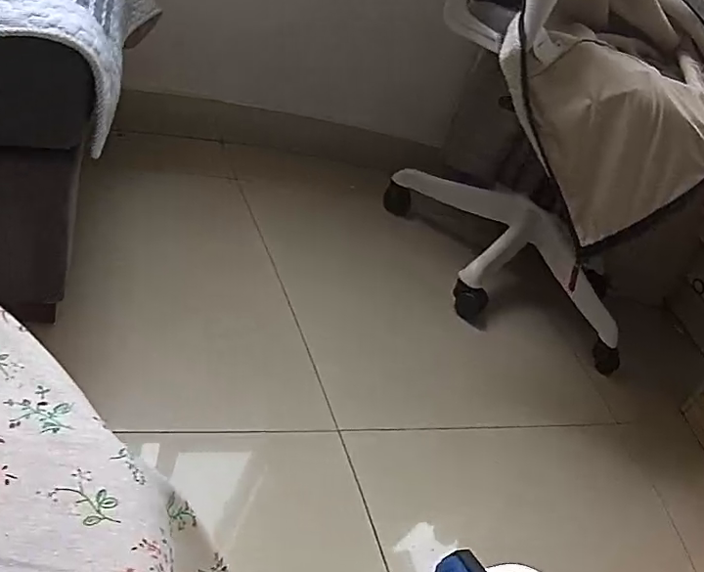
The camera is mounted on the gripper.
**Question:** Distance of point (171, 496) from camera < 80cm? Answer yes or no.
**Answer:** Yes

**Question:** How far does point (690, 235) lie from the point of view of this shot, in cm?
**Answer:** 139.7cm

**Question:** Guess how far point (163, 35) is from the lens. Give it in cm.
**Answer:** 106.4cm

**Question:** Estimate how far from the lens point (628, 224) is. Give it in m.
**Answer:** 0.822m

